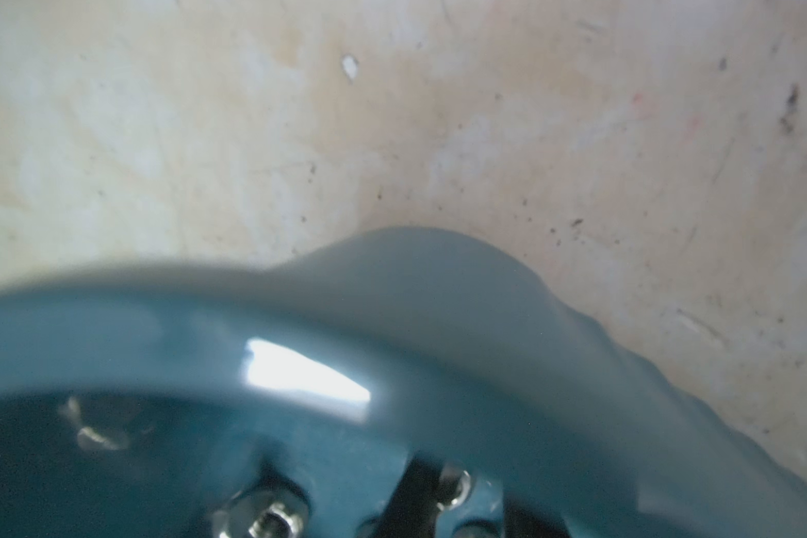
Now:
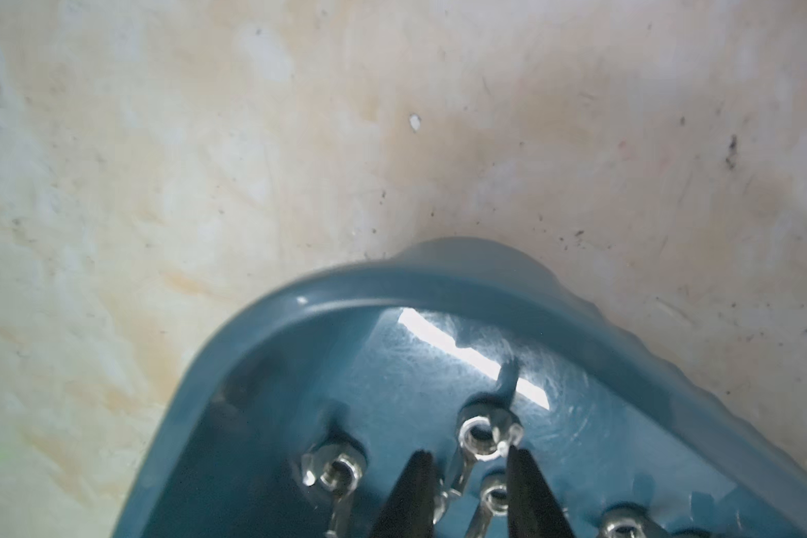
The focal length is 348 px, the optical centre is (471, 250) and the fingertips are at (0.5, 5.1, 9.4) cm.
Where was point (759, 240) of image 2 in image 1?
out of view
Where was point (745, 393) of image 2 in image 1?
[789, 432]
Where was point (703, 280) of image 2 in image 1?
[741, 286]
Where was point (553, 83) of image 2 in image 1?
[541, 7]
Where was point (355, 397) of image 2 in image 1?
[290, 431]
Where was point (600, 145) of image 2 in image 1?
[607, 99]
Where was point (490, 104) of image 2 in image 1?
[452, 40]
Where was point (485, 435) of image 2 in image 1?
[451, 482]
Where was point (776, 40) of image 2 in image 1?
out of view
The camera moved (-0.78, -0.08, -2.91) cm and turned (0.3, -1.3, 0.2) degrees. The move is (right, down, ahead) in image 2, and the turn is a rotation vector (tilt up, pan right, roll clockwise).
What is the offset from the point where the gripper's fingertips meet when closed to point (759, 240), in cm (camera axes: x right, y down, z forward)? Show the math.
Match in image 1: out of view, so can't triangulate
Estimated depth ≈ 10.2 cm
Right of the camera = (x - centre x) * depth / focal length = (759 - 471) * 10.2 / 348 = 8.4 cm
Down from the camera = (y - centre y) * depth / focal length = (240 - 250) * 10.2 / 348 = -0.3 cm
Offset = (right, down, depth) - fingertips = (8.4, -0.3, 10.2) - (0.5, 5.1, 9.4) = (7.9, -5.4, 0.8) cm
Is that point where the fingertips would close? no
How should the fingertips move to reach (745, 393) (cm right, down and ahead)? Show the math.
Match in image 1: (789, 432)
Lens distortion: small
With the camera's turn undone = (789, 432) rotated by (-0.3, 1.3, -0.2) degrees = (805, 437)
Shift in x = 805 - 745 = 60 px
Pixels from centre = 805 - 471 = 334 px
Depth = (focal length * move right - pixels from centre * move ahead) / shift = (348 * (-0.78) - 334 * (-2.91)) / 60 = (-271.44 - (-971.94)) / 60 = 700.5 / 60 = 11.7 cm
Right of the camera ≈ 9.3 cm
Down from the camera ≈ 4.5 cm
Offset = (right, down, depth) - fingertips = (9.3, 4.5, 11.7) - (0.5, 5.1, 9.4) = (8.8, -0.6, 2.3) cm
Is that point where the fingertips would close? no
